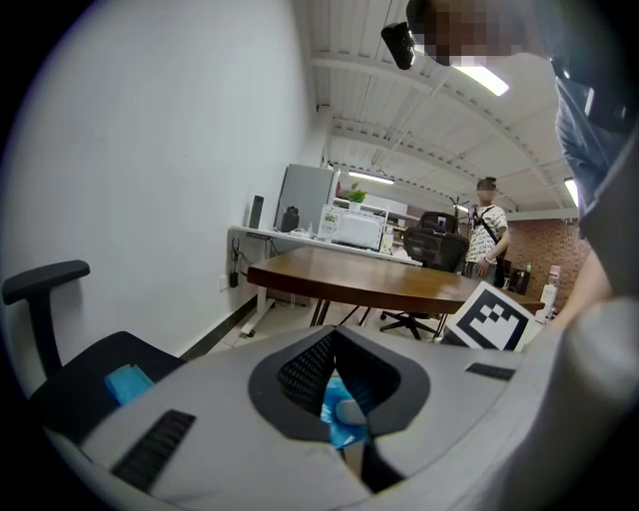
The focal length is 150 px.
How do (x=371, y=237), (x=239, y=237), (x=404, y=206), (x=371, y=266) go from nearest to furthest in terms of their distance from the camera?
(x=371, y=266), (x=239, y=237), (x=371, y=237), (x=404, y=206)

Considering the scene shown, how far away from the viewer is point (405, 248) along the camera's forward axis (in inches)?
44.45

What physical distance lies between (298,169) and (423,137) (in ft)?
7.591

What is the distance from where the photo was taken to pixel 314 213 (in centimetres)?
145.4

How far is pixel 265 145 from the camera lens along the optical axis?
0.916 metres

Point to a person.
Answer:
[489,235]

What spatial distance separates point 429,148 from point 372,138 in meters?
1.101

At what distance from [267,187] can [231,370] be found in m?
1.328

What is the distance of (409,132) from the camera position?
1.981 m

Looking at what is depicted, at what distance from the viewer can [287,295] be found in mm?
1536

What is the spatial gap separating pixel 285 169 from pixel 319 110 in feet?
4.635

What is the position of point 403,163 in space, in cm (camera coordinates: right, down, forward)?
(168.0, -197.0, 292.9)

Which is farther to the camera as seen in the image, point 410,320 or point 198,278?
point 410,320

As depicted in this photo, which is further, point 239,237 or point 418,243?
point 418,243

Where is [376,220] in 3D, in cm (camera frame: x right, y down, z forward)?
(33.3, -21.2, 102.0)

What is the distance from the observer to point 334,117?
6.746 feet

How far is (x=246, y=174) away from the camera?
2.704 feet

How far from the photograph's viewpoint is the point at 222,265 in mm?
793
